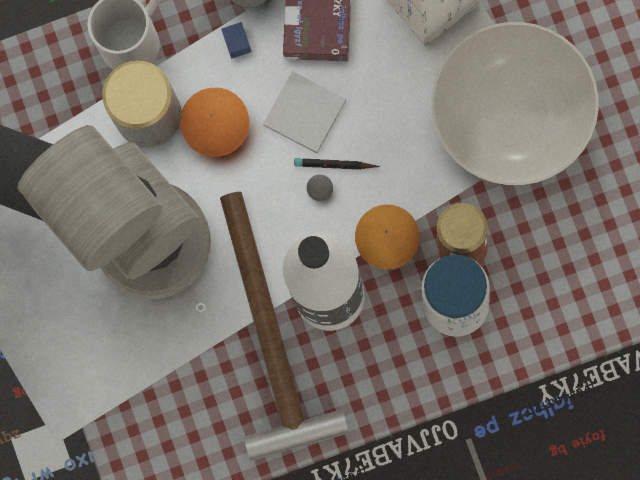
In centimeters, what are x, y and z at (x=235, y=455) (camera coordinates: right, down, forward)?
(-9.1, 23.2, 294.7)

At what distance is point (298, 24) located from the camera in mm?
2992

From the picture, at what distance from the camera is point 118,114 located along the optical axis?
2903 millimetres

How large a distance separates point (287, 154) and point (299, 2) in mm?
167

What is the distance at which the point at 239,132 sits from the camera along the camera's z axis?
2.951 metres

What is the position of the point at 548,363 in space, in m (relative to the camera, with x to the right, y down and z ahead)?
(0.246, 0.133, 2.944)

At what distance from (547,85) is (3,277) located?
631 millimetres

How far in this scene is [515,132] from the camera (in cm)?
298.4

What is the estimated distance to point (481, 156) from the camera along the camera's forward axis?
2969 mm

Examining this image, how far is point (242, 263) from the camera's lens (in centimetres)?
295.7

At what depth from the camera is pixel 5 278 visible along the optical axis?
2.993 metres

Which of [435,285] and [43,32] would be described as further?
[43,32]

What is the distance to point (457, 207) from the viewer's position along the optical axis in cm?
284.2

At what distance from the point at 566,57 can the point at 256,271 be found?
0.407 m

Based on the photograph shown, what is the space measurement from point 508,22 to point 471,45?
4.8 centimetres
